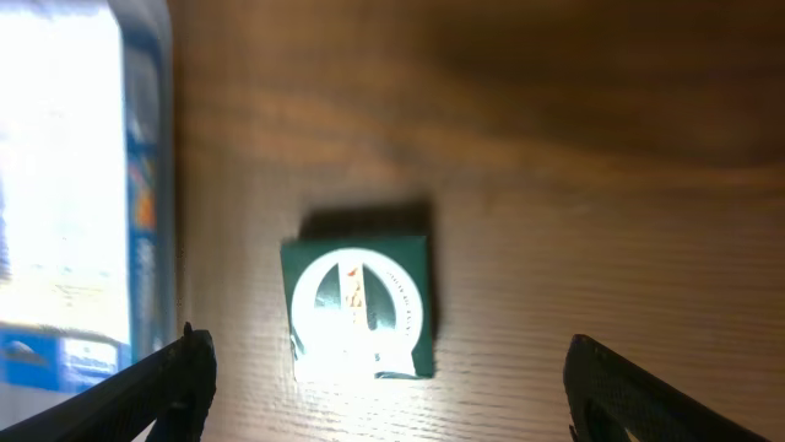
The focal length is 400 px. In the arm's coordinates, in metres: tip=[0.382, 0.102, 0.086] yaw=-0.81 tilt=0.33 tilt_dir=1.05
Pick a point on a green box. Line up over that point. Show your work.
Green box: pixel (356, 280)
Where the gripper would land: (406, 283)
Offset right in the image ≈ -0.022 m
Offset up in the image ≈ 0.000 m
Image right, in the arm's axes = (cos(yaw), sin(yaw)) = (cos(-0.81), sin(-0.81)) = (0.689, -0.724)
Image up, in the arm's axes = (-sin(yaw), cos(yaw)) = (0.724, 0.689)
Move = offset right * image right + offset up * image up = -0.022 * (0.689, -0.724) + 0.000 * (0.724, 0.689) = (-0.015, 0.016) m
Goal = tip + move = (0.382, 0.102) + (-0.015, 0.016) = (0.367, 0.118) m
Distance to move = sqrt((-0.015)^2 + 0.016^2) = 0.022 m
Lined up before the move (within 0.02 m)? 0.022 >= 0.02, so no
